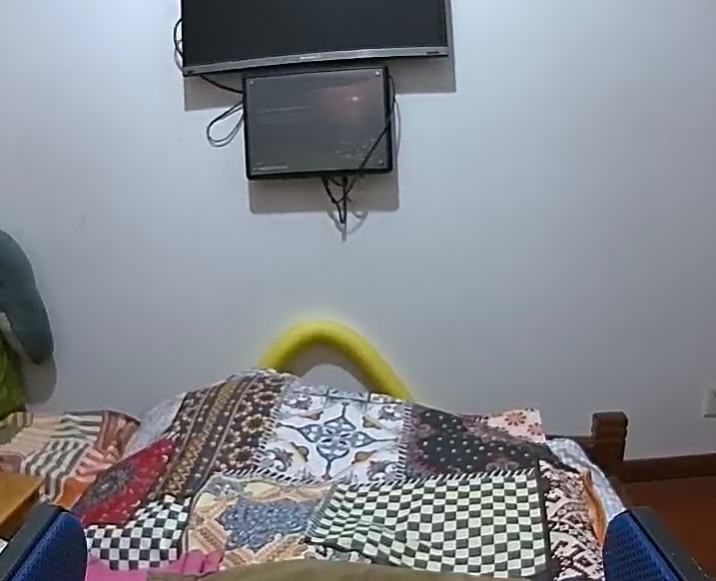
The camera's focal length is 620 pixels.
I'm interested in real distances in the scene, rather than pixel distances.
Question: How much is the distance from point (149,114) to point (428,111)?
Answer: Point (149,114) and point (428,111) sit about 0.81 m from each other.

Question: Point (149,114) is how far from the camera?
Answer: The camera is separated from point (149,114) by 1.72 m.

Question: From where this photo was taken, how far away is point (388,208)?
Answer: Looking through the camera, point (388,208) is about 1.71 m away.

